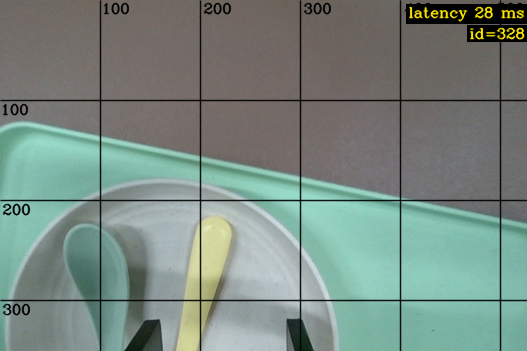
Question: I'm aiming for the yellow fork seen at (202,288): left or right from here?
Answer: left

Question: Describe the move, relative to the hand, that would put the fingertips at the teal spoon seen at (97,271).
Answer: left 7.8 cm / up 1.7 cm / forward 4.5 cm

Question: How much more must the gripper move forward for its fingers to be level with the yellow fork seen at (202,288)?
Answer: 4.9 cm

